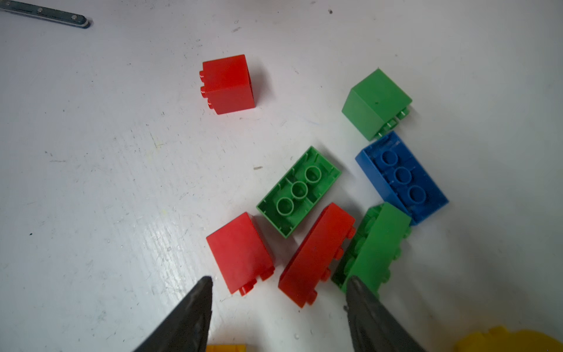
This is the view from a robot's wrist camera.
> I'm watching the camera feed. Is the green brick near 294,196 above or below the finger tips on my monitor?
The green brick near 294,196 appears above the finger tips in the shot.
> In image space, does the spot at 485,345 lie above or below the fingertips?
The spot at 485,345 appears below the fingertips in the frame.
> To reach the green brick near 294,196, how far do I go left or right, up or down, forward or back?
The move is 0.4 inches to the right, 0.2 inches up and 2.6 inches forward.
